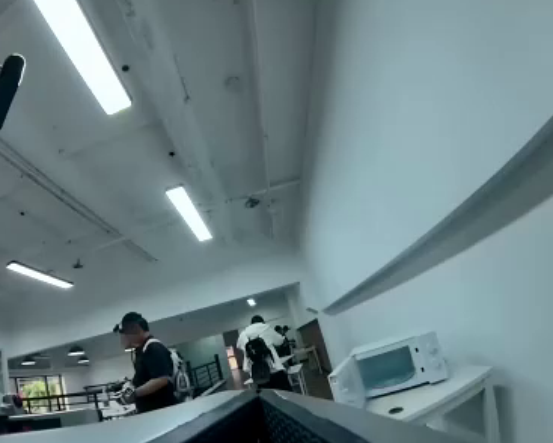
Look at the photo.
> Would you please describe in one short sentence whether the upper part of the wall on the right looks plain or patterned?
The upper part of the wall looks plain, with no obvious pattern.
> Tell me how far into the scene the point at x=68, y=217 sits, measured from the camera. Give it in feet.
8.8 ft
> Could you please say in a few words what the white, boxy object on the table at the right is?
A microwave oven
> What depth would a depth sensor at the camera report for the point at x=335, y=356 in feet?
11.5 ft
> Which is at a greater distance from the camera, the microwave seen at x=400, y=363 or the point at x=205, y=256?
the point at x=205, y=256
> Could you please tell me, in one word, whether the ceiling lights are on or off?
On
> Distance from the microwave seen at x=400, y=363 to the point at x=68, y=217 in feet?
13.9 ft
